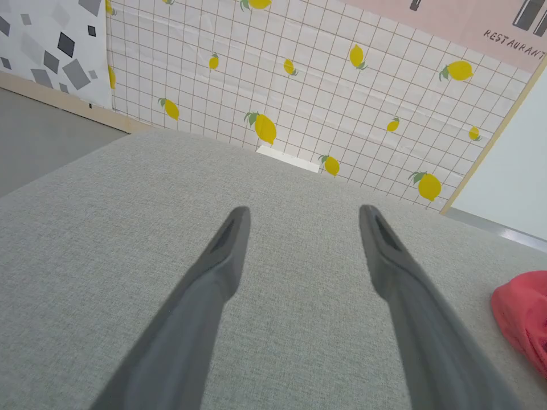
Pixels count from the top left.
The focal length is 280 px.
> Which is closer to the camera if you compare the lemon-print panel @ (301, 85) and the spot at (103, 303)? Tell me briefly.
Pretty sure it's the spot at (103, 303).
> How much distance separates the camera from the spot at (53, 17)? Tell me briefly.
Approximately 91 cm.
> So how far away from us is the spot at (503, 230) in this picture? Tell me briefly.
Around 109 cm.
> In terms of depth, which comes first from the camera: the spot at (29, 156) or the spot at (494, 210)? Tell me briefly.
The spot at (29, 156) is the nearer one.
